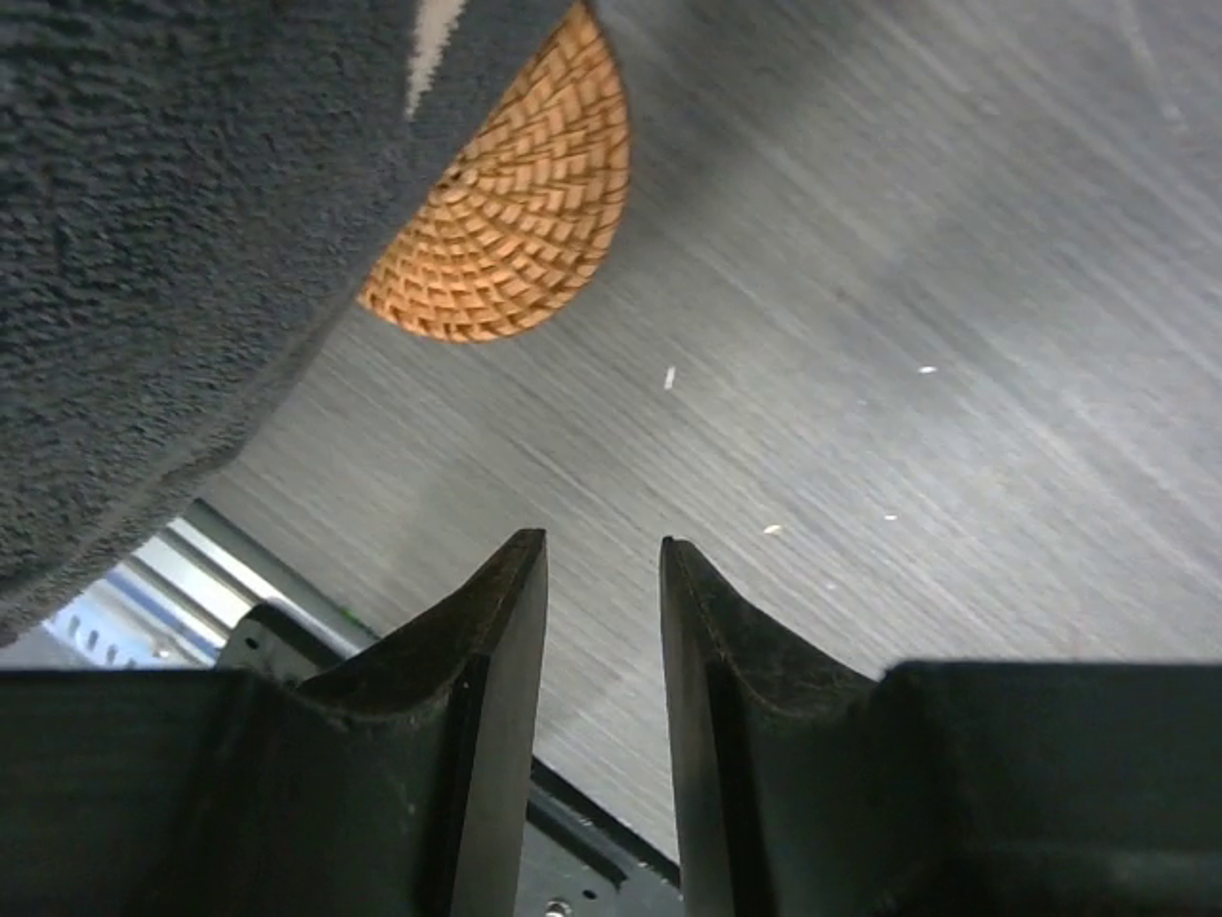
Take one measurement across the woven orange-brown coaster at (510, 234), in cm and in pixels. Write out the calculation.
Actual span ≈ 8.9 cm
Opposite edges: (431, 338), (621, 89)
Apparent span = √((621 − 431)² + (338 − 89)²) = 313 px
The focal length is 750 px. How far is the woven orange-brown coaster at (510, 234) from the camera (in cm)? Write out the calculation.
Distance = focal length × actual span ÷ apparent span = 750 × 8.9 ÷ 313 = 21.3 cm
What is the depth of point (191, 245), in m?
0.091
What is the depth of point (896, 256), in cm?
18.3
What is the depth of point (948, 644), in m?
0.228
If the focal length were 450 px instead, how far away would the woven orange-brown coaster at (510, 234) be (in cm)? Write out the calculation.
Distance = focal length × actual span ÷ apparent span = 450 × 8.9 ÷ 313 = 12.8 cm
